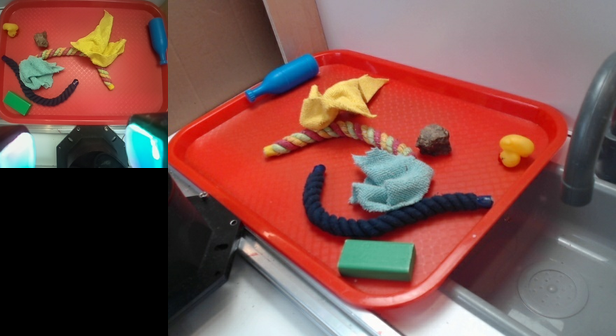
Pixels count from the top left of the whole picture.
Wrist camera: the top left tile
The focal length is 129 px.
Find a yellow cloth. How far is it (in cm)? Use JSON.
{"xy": [100, 46], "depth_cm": 27.9}
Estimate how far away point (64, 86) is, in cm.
29.1
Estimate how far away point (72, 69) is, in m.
0.29
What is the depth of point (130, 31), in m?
0.31
